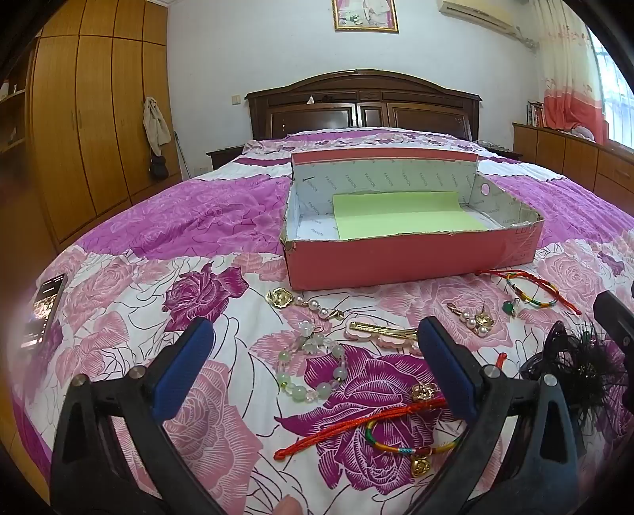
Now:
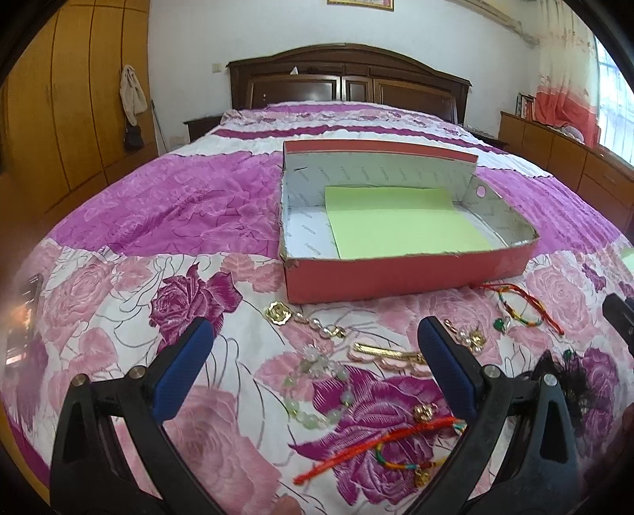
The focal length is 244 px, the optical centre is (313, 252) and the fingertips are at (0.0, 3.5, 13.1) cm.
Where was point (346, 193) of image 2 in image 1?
[353, 200]
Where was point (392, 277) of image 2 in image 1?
[390, 262]
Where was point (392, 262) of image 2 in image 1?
[386, 243]
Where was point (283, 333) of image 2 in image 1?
[283, 314]
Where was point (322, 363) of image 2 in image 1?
[317, 340]
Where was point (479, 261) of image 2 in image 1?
[478, 242]
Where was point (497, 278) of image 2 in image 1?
[504, 265]
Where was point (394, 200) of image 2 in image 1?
[400, 204]
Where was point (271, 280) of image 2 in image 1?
[277, 272]
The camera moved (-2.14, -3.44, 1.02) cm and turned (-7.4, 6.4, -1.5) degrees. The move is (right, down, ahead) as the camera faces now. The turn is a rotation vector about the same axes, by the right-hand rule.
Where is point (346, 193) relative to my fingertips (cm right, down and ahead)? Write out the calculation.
Same point in image 1: (353, 200)
Lens distortion: small
Corrected for the turn = (353, 200) rotated by (7.4, -6.4, 1.5) degrees = (328, 168)
Shift in y = 168 − 193 = -25 px
Pixels from centre = 168 − 252 = -84 px
Depth = (focal length × move down − pixels from centre × move ahead) ÷ shift = (244 × (-3.44) − (-84) × 1.02) ÷ (-25) = (-839.36 − (-85.68)) ÷ (-25) = -753.68 ÷ (-25) = 30.1 cm
Right of the camera ≈ 4.2 cm
Down from the camera ≈ -7.5 cm
Offset = (right, down, depth) − fingertips = (4.2, -7.5, 30.1) − (0.0, 3.5, 13.1) = (4.2, -11.0, 17.0) cm
If I closed now, would that point be between the fingertips? no
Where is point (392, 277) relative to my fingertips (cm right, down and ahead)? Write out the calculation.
Same point in image 1: (390, 262)
Lens distortion: small
Corrected for the turn = (390, 262) rotated by (7.4, -6.4, 1.5) degrees = (361, 232)
Shift in y = 232 − 277 = -45 px
Pixels from centre = 232 − 252 = -20 px
Depth = (focal length × move down − pixels from centre × move ahead) ÷ shift = (244 × (-3.44) − (-20) × 1.02) ÷ (-45) = (-839.36 − (-20.4)) ÷ (-45) = -818.96 ÷ (-45) = 18.2 cm
Right of the camera ≈ 6.2 cm
Down from the camera ≈ 1.9 cm
Offset = (right, down, depth) − fingertips = (6.2, 1.9, 18.2) − (0.0, 3.5, 13.1) = (6.2, -1.6, 5.1) cm
If I closed now, would that point be between the fingertips? no
